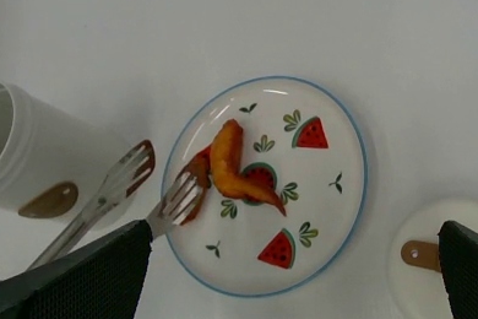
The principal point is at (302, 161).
Estimate the food's position minus the fingertip point, component-wise along the camera axes x right, y down, z forward, in millimeters.
=> (-58, -12, 293)
